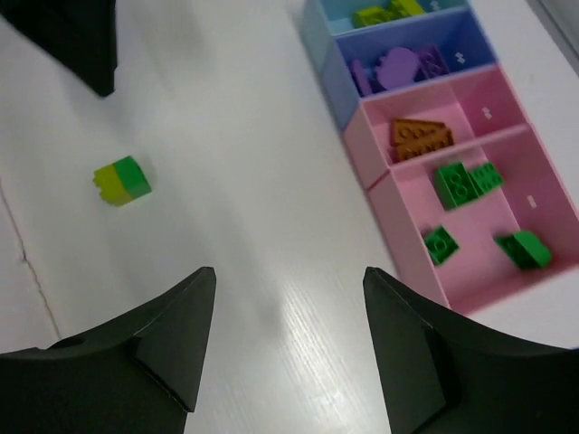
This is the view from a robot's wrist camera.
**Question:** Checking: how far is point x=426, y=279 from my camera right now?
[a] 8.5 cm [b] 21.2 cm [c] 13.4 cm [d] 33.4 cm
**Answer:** [d] 33.4 cm

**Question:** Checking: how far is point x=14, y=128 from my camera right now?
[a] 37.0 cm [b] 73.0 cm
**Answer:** [a] 37.0 cm

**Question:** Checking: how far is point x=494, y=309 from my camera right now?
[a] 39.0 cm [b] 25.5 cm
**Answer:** [a] 39.0 cm

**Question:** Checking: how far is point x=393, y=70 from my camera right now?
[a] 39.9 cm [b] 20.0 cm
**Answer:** [a] 39.9 cm

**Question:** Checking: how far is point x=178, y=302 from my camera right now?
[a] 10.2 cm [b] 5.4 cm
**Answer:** [a] 10.2 cm

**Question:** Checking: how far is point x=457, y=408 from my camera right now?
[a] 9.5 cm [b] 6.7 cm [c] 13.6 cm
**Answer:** [b] 6.7 cm

